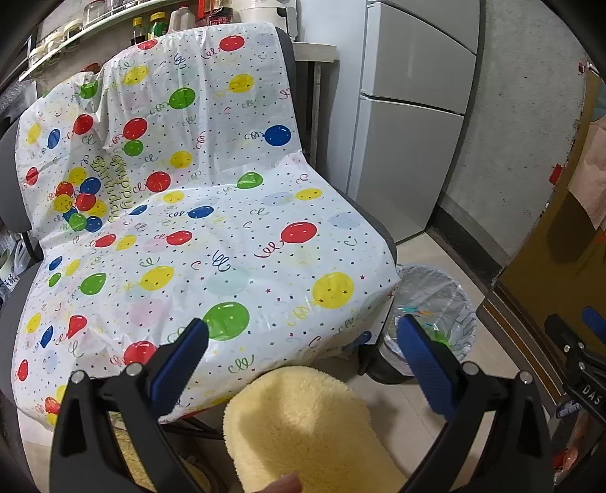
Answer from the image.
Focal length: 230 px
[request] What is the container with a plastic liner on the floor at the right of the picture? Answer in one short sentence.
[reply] It is a trash bin.
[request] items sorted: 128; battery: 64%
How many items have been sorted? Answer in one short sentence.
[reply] 128 items have been sorted.
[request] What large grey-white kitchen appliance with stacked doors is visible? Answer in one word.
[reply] Refrigerator
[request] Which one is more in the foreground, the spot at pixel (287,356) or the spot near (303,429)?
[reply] spot near (303,429)
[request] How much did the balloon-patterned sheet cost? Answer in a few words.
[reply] Can't tell from the photo.
